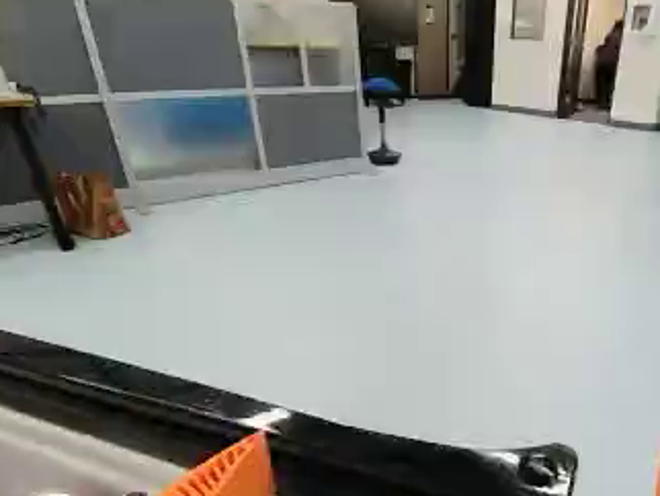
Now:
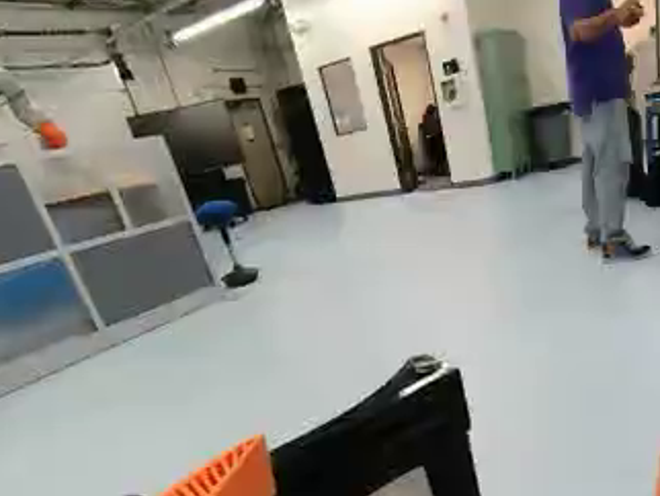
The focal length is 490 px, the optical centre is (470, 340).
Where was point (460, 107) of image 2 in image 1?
[646, 38]
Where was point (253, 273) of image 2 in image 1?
[395, 156]
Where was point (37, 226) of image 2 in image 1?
[237, 63]
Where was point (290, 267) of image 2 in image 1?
[430, 159]
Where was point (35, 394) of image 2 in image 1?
[204, 207]
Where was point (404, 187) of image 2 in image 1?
[560, 111]
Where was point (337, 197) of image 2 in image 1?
[491, 104]
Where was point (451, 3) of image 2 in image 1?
out of view
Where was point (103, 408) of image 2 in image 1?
[252, 234]
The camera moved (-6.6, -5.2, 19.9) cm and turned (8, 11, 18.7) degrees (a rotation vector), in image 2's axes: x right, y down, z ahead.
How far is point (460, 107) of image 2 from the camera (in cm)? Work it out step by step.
Same point in image 1: (646, 38)
Lens distortion: small
Without the rotation = (646, 38) rotated by (-8, -11, -18.7) degrees = (455, 111)
Disparity in x = 455 - 460 = -5 px, too small to triangulate
Estimated depth ~ 688.6 cm
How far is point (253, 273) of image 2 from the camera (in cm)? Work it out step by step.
Same point in image 1: (395, 156)
Lens distortion: small
Without the rotation = (395, 156) rotated by (-8, -11, -18.7) degrees = (255, 271)
Disparity in x = 255 - 253 = 2 px, too small to triangulate
Estimated depth ~ 425.0 cm
